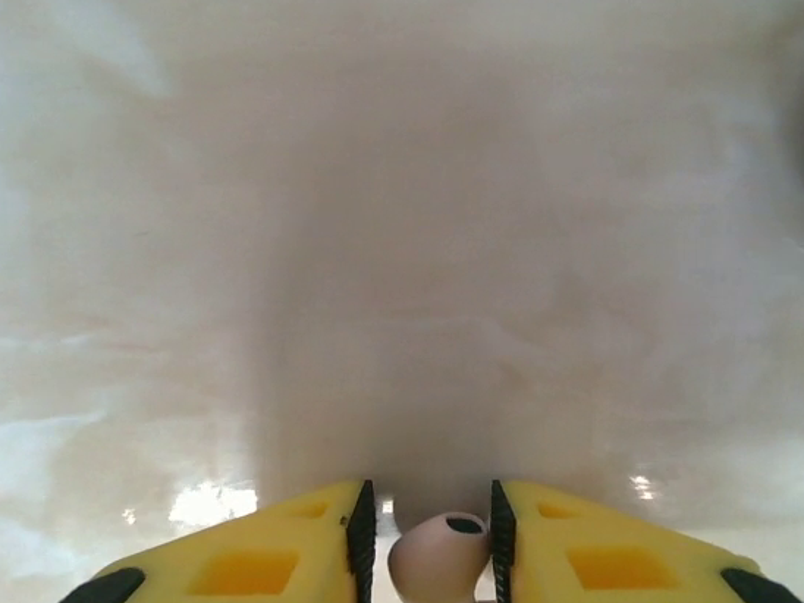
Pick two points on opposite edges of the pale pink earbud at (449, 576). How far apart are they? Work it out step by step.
Real size ≈ 1.4 cm
Edges: (393, 583), (482, 573)
Size in the image = √((482 - 393)² + (583 - 573)²) = 90 px
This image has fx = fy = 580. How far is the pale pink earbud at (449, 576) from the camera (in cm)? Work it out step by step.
Depth = focal length × real size / size in the image = 580 × 1.4 / 90 = 9.0 cm
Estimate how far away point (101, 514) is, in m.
0.094
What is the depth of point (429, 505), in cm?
9.4
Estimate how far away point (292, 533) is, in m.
0.072
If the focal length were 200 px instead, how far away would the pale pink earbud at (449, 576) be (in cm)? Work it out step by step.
Depth = focal length × real size / size in the image = 200 × 1.4 / 90 = 3.1 cm
